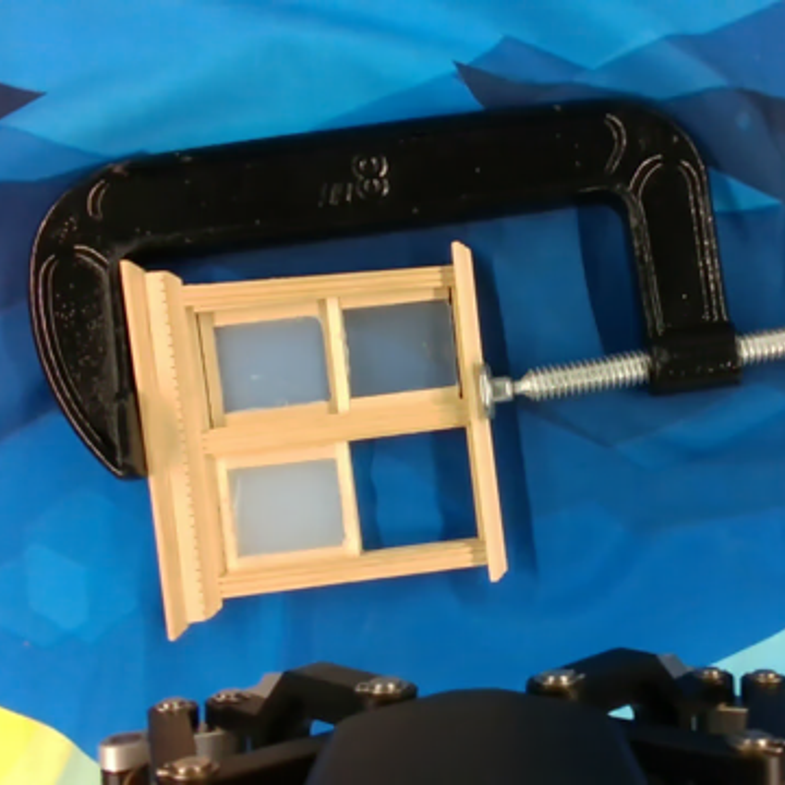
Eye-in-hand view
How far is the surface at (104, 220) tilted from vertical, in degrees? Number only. 81
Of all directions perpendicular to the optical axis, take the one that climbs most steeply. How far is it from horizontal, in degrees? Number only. 5
